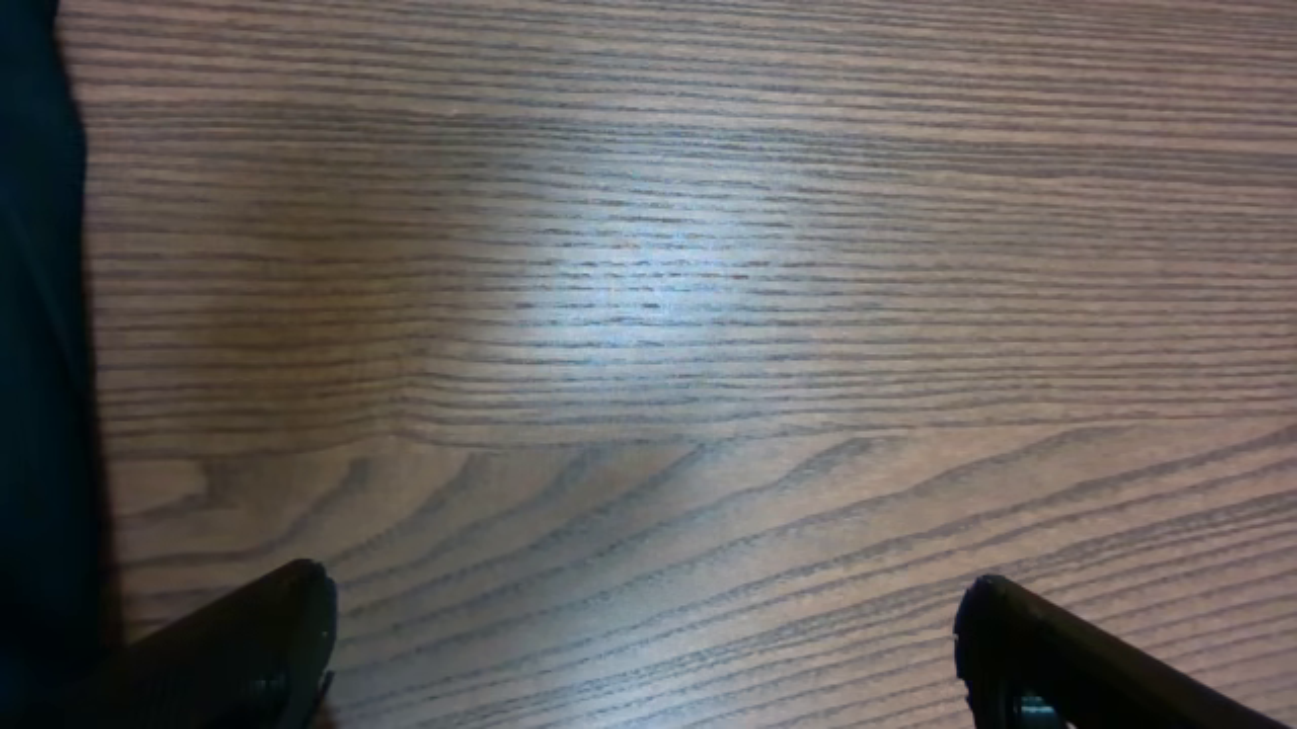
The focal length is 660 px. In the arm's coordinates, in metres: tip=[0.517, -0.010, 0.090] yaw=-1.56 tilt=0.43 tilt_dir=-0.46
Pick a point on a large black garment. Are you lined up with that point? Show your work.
Large black garment: at (51, 598)
Spot straight below the gripper: (580, 460)
Gap right in the picture: about -0.121 m
Gap up in the picture: about -0.025 m
Picture right, in the arm's axes = (cos(yaw), sin(yaw)) = (cos(-1.56), sin(-1.56)) = (0.011, -1.000)
Picture up, in the arm's axes = (-sin(yaw), cos(yaw)) = (1.000, 0.011)
Move = gap right * picture right + gap up * picture up = -0.121 * (0.011, -1.000) + (-0.025) * (1.000, 0.011) = (-0.026, 0.121) m
Target = tip + move = (0.517, -0.010) + (-0.026, 0.121) = (0.491, 0.111) m
Distance to move = sqrt((-0.026)^2 + 0.121^2) = 0.124 m
Lined up (within 0.02 m)? 0.124 >= 0.02, so no
